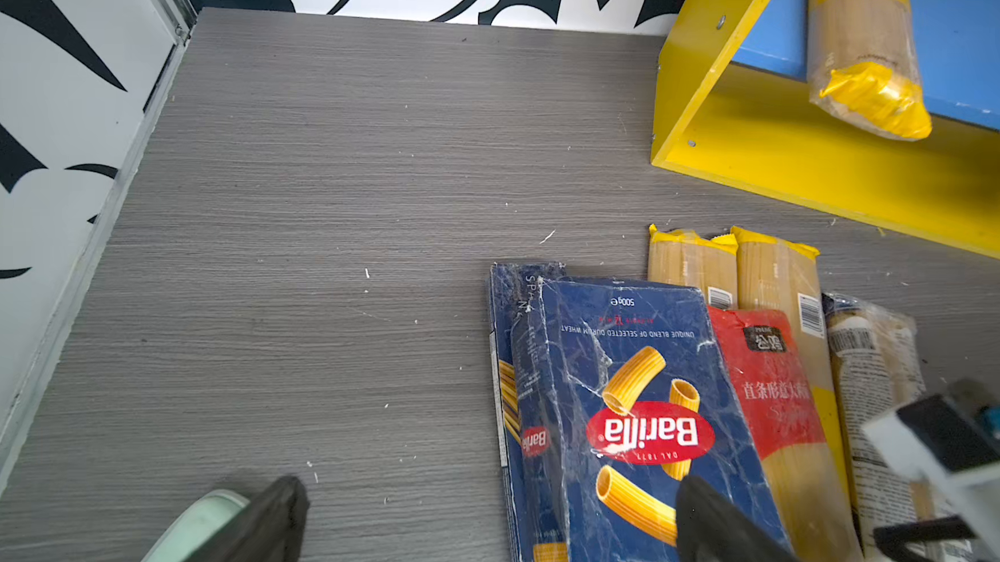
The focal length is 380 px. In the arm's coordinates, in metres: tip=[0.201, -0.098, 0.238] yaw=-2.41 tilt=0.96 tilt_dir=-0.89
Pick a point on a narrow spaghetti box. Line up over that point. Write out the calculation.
Narrow spaghetti box: pixel (515, 369)
Where the gripper would land: (456, 502)
Offset right in the image ≈ 0.039 m
Offset up in the image ≈ 0.081 m
Image right, in the arm's axes = (cos(yaw), sin(yaw)) = (cos(-2.41), sin(-2.41)) = (-0.744, -0.668)
Image up, in the arm's axes = (-sin(yaw), cos(yaw)) = (0.668, -0.744)
Move = offset right × image right + offset up × image up = 0.039 × (-0.744, -0.668) + 0.081 × (0.668, -0.744) = (0.025, -0.086) m
New position = tip + move = (0.201, -0.098) + (0.025, -0.086) = (0.226, -0.184) m
Length of the move = √(0.025² + (-0.086)²) = 0.090 m
Lined up before moving (within 0.02 m)? 0.090 ≥ 0.02, so no
